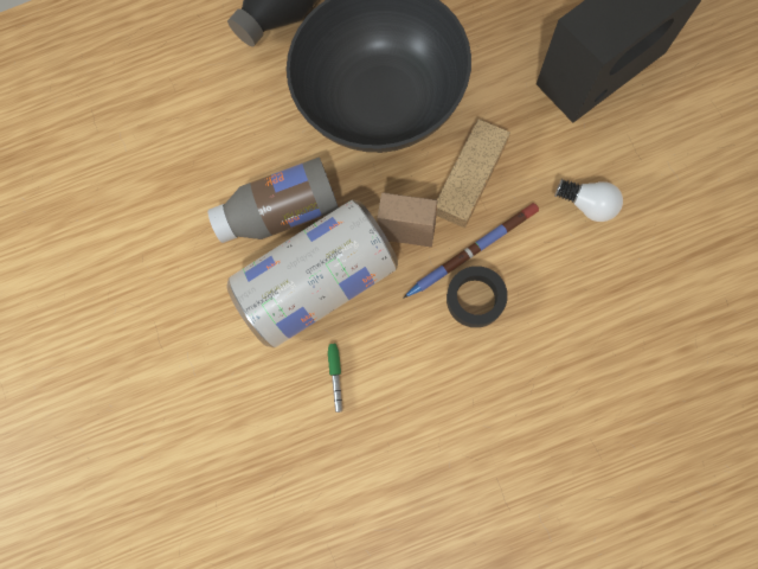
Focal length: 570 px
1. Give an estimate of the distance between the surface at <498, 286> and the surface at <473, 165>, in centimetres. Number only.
10
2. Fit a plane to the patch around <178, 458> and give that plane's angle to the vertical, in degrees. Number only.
90
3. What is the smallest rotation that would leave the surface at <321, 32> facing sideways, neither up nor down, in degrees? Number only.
25
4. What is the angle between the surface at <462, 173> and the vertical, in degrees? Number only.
90
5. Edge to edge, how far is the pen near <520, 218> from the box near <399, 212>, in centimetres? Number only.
2
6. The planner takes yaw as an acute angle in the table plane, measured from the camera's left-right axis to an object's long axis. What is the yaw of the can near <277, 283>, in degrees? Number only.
33
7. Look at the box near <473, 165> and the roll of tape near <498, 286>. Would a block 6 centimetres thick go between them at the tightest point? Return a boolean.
false
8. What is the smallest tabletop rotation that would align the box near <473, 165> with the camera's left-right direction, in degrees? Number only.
63
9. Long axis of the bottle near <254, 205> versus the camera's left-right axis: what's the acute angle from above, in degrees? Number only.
20
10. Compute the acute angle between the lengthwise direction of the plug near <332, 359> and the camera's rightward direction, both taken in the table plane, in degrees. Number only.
83
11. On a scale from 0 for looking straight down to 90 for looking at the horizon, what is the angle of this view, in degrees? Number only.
13
